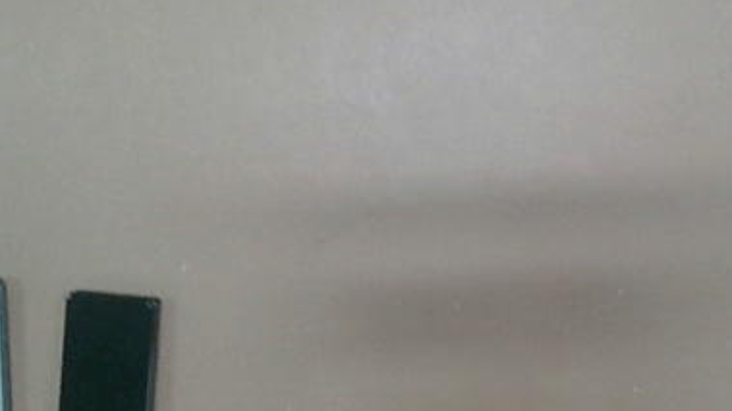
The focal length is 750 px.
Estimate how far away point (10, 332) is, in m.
0.588
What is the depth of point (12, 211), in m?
0.581
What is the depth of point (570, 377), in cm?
58.6
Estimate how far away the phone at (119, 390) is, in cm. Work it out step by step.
True size ≈ 7.4 cm
Edges: (60, 387), (152, 393)
Size in the image = √((152 − 60)² + (393 − 387)²) = 92 px
Distance = focal length × true size / size in the image = 750 × 7.4 / 92 = 60.3 cm
